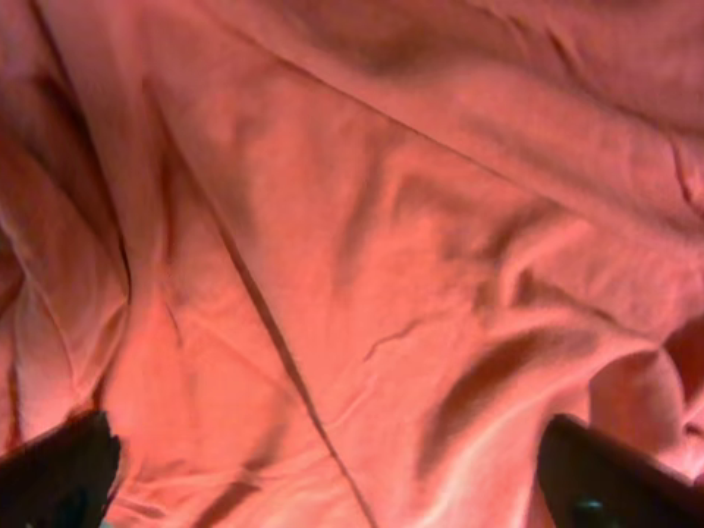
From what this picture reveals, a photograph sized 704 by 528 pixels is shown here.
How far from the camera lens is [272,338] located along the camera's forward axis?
0.19 meters

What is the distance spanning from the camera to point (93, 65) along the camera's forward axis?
15.4cm

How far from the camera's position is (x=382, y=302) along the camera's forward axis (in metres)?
0.19

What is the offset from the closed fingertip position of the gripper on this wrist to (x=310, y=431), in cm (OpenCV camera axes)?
(-1.3, 3.8, 11.0)

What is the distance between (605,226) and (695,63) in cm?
6.5

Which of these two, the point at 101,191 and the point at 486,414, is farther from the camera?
the point at 486,414

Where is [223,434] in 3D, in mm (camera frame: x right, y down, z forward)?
(-55, 73, 201)

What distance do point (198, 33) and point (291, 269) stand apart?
8.8 centimetres

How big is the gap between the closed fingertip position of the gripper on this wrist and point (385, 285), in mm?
100

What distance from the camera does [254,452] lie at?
0.20 m

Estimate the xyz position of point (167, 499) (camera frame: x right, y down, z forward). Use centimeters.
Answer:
(-8.2, 10.5, 20.7)

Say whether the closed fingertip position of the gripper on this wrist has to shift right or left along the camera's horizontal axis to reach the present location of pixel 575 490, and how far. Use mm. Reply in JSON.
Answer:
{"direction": "right", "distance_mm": 44}

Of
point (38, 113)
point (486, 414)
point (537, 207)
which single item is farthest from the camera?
point (486, 414)

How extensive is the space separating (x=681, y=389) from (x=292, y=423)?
6.64 inches

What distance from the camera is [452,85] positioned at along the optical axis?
169mm

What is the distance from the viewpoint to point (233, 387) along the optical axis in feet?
0.64

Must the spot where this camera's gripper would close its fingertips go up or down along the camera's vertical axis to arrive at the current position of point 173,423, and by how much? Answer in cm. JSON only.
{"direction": "down", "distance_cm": 3.3}

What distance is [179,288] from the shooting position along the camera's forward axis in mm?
180

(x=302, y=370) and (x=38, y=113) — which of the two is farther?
(x=302, y=370)

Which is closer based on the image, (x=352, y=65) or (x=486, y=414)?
(x=352, y=65)

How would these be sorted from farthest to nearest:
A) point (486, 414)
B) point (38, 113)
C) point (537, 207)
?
point (486, 414)
point (537, 207)
point (38, 113)

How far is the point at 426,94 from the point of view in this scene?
6.66 inches

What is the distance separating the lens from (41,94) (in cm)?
15.4

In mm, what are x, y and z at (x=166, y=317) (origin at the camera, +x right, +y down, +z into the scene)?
(-73, 21, 183)

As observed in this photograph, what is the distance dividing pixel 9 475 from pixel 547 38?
0.19 metres

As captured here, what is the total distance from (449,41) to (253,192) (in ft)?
0.28

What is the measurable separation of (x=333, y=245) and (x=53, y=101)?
110 mm
